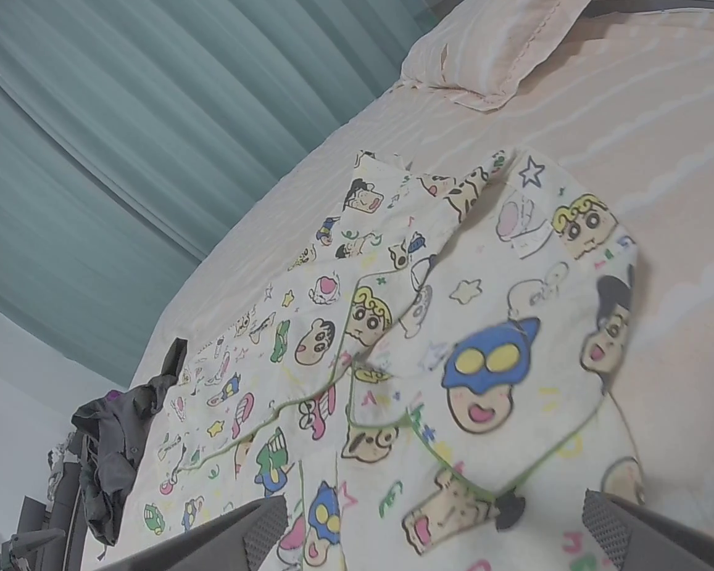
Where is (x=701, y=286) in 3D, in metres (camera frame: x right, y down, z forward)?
(0.164, -0.008, 0.099)

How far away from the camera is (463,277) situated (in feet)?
0.70

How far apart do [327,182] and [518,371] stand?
619 millimetres

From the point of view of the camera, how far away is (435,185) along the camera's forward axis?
297mm

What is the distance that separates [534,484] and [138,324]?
8.431ft

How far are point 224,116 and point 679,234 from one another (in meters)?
1.68

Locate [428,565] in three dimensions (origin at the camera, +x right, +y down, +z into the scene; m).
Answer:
(0.026, 0.120, 0.103)

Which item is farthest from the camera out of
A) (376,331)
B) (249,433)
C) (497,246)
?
(249,433)

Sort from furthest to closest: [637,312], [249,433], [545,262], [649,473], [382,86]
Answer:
1. [382,86]
2. [249,433]
3. [545,262]
4. [637,312]
5. [649,473]

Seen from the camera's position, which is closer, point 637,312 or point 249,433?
point 637,312

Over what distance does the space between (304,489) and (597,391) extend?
19.2 cm

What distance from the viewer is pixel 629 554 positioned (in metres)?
0.04

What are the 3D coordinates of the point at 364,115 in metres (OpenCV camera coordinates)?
(0.007, -0.542, 0.989)

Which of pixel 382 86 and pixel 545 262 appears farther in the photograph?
pixel 382 86

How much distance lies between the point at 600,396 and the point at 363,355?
161mm

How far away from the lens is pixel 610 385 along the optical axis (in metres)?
0.11

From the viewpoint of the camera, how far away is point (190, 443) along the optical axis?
1.202 feet

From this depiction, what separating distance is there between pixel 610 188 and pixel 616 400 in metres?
0.15

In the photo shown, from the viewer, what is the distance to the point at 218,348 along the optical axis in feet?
1.61

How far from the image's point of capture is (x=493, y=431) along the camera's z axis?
0.12m

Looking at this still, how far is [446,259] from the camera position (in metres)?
0.24

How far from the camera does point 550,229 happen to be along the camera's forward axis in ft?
0.56

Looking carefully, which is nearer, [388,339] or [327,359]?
[388,339]
